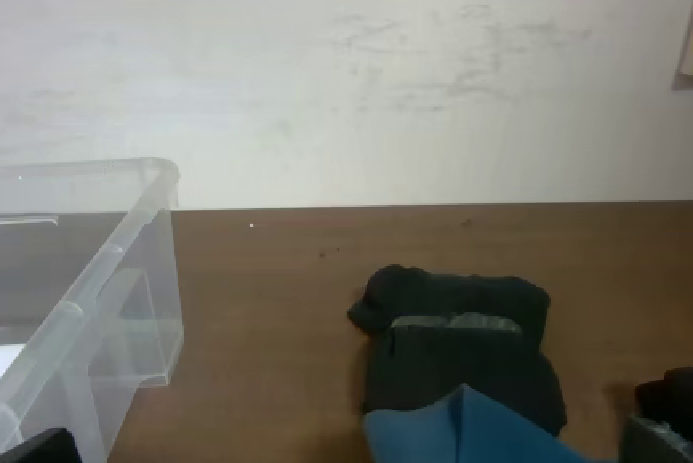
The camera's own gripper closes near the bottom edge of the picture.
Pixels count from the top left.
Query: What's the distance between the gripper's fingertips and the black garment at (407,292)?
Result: 31.5 cm
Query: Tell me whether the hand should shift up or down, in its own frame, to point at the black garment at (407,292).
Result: down
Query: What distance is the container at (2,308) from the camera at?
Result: 43.5 cm
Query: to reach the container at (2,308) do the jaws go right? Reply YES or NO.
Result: NO
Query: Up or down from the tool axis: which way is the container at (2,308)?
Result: down
